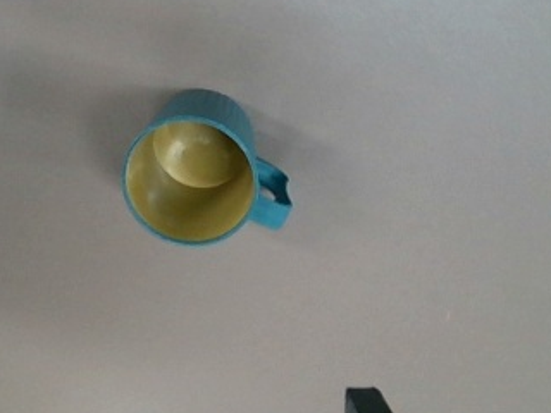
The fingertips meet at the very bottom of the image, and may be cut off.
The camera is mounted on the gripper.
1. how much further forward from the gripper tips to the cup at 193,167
31.7cm
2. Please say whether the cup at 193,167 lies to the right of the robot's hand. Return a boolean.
True
